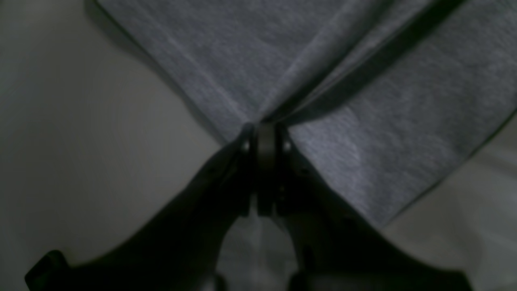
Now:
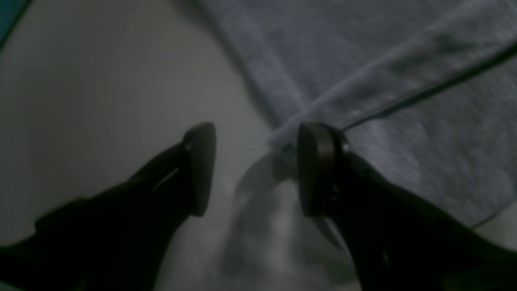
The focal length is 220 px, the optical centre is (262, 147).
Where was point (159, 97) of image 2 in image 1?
[107, 133]
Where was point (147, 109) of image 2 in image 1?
[98, 148]
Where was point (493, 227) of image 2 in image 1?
[441, 196]
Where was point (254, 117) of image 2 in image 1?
[199, 135]
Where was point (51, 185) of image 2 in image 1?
[22, 243]
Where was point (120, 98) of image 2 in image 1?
[71, 142]
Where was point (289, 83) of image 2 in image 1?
[224, 95]
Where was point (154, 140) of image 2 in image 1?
[110, 178]
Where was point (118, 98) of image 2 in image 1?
[69, 143]
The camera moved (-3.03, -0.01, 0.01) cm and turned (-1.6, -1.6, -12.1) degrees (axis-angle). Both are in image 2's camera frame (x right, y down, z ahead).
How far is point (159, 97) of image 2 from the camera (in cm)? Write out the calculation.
Match in image 1: (107, 133)
Lens distortion: small
Corrected for the turn = (107, 133) rotated by (1.6, 1.6, 12.1) degrees = (122, 96)
Parallax in x = 122 - 159 = -37 px
Pixels from centre = 122 - 262 = -140 px
Depth = (focal length * move right - pixels from centre * move ahead) / parallax = (220 * (-3.03) - (-140) * 0.01) / (-37) = (-666.6 - (-1.4)) / (-37) = -665.2 / (-37) = 18.0 cm
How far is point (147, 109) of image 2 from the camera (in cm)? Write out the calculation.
Match in image 1: (98, 148)
Lens distortion: small
Corrected for the turn = (98, 148) rotated by (1.6, 1.6, 12.1) degrees = (111, 109)
Parallax in x = 111 - 147 = -36 px
Pixels from centre = 111 - 262 = -151 px
Depth = (focal length * move right - pixels from centre * move ahead) / parallax = (220 * (-3.03) - (-151) * 0.01) / (-36) = (-666.6 - (-1.51)) / (-36) = -665.09 / (-36) = 18.5 cm
